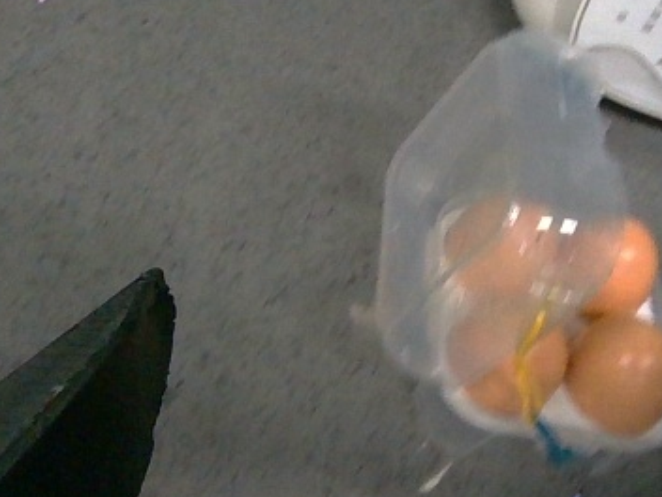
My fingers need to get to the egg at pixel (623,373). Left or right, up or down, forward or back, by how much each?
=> right: 2.5 inches, down: 4.9 inches, forward: 4.1 inches
